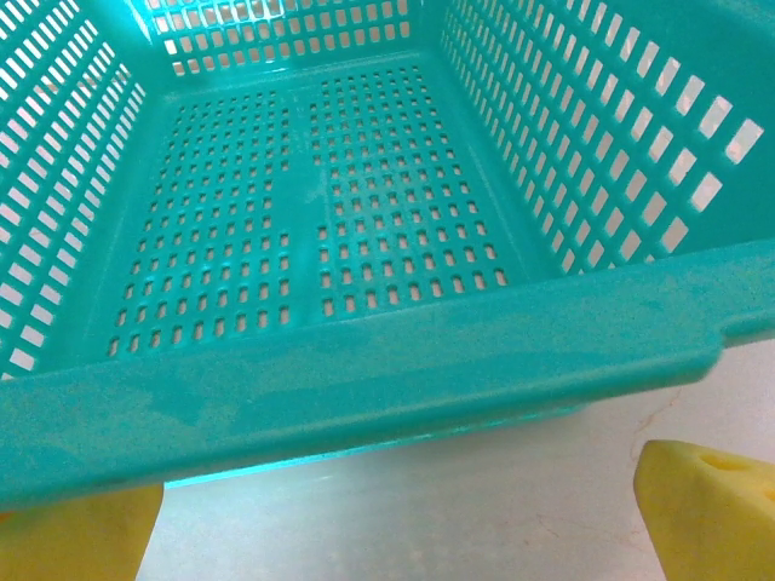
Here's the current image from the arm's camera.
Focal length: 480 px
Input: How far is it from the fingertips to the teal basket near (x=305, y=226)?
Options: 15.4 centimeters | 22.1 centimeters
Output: 15.4 centimeters
